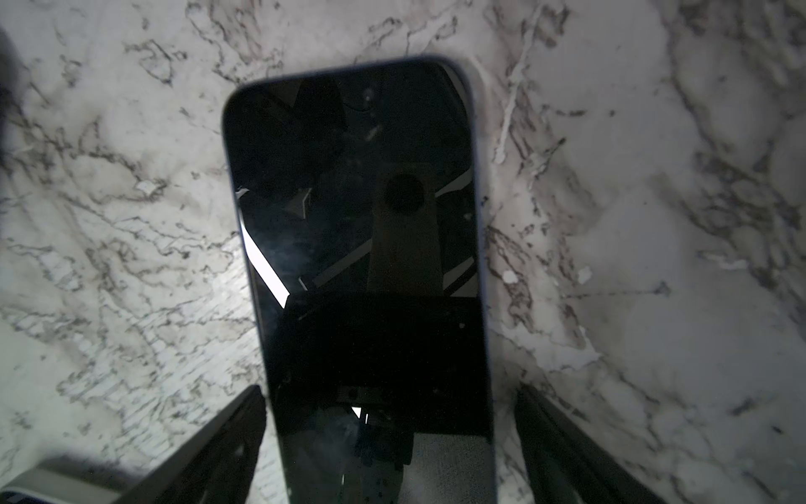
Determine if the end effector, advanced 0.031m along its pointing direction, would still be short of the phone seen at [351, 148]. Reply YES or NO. NO
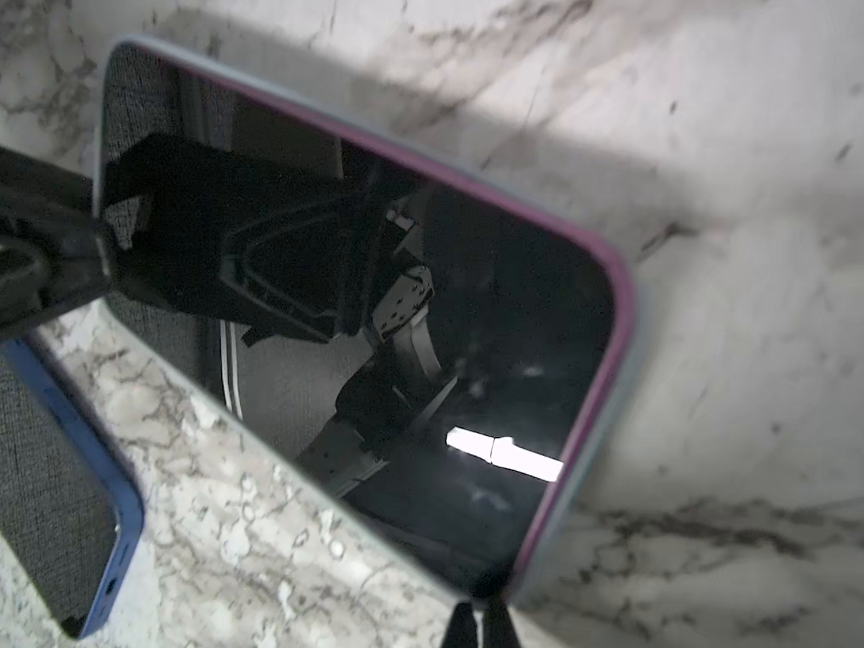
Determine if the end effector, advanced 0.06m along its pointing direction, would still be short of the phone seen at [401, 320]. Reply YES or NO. NO
